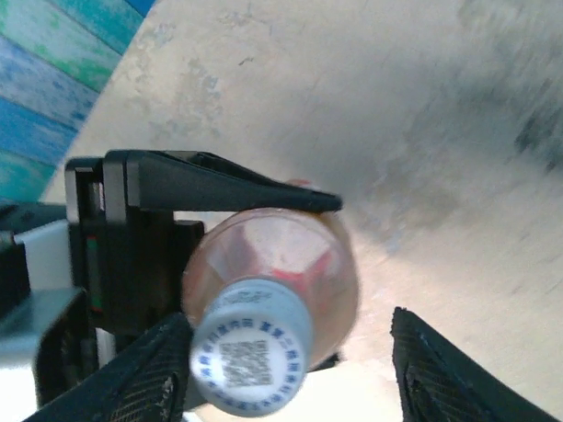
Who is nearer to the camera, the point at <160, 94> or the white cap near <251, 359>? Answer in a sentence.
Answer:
Pretty sure it's the white cap near <251, 359>.
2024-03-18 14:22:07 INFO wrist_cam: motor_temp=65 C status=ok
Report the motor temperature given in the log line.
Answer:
The motor temperature is 65 C.
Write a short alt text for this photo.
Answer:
A close-up of black gripper parts around a pale, round-ended object with a dotted pattern, above a beige surface.
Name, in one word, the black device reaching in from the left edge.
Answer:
Gripper
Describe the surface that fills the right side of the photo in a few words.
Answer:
Plain greyish-beige, with blurry shadows
